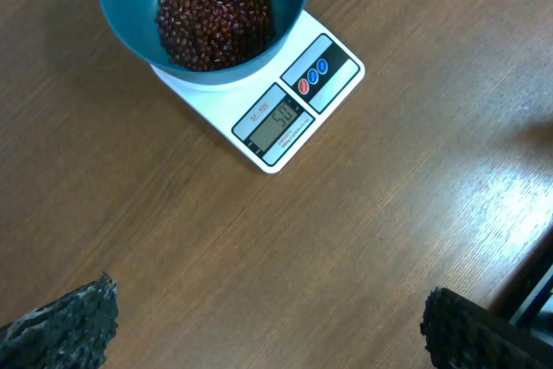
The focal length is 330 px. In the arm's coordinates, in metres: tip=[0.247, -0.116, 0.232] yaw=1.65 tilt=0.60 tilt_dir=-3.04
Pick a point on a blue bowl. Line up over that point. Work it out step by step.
Blue bowl: at (130, 14)
Spot straight below the gripper: (278, 253)
Gap right in the picture ≈ -0.129 m
Gap up in the picture ≈ 0.207 m
Picture right, in the arm's axes = (cos(yaw), sin(yaw)) = (cos(1.65), sin(1.65)) = (-0.079, 0.997)
Picture up, in the arm's axes = (-sin(yaw), cos(yaw)) = (-0.997, -0.079)
Move = gap right · picture right + gap up · picture up = -0.129 · (-0.079, 0.997) + 0.207 · (-0.997, -0.079) = (-0.196, -0.145) m
Target = tip + move = (0.247, -0.116) + (-0.196, -0.145) = (0.051, -0.261) m
Length of the move = √((-0.196)² + (-0.145)²) = 0.244 m
Lined up already (within 0.02 m)? 0.244 ≥ 0.02, so no
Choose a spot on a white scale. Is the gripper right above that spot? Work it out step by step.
White scale: at (267, 111)
Spot straight below the gripper: (278, 253)
Gap right in the picture ≈ -0.011 m
Gap up in the picture ≈ 0.140 m
Picture right, in the arm's axes = (cos(yaw), sin(yaw)) = (cos(1.65), sin(1.65)) = (-0.079, 0.997)
Picture up, in the arm's axes = (-sin(yaw), cos(yaw)) = (-0.997, -0.079)
Move = gap right · picture right + gap up · picture up = -0.011 · (-0.079, 0.997) + 0.140 · (-0.997, -0.079) = (-0.139, -0.022) m
Target = tip + move = (0.247, -0.116) + (-0.139, -0.022) = (0.108, -0.138) m
Length of the move = √((-0.139)² + (-0.022)²) = 0.141 m
Lined up (within 0.02 m)? 0.141 ≥ 0.02, so no
